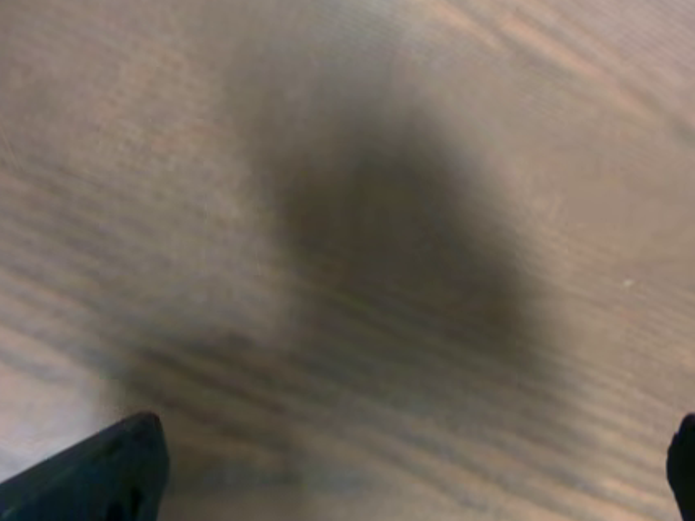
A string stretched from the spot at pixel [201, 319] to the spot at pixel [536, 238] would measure 12.6 centimetres.
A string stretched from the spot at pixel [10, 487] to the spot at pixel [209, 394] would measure 9.3 centimetres.
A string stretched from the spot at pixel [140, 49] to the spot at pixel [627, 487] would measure 23.3 centimetres.
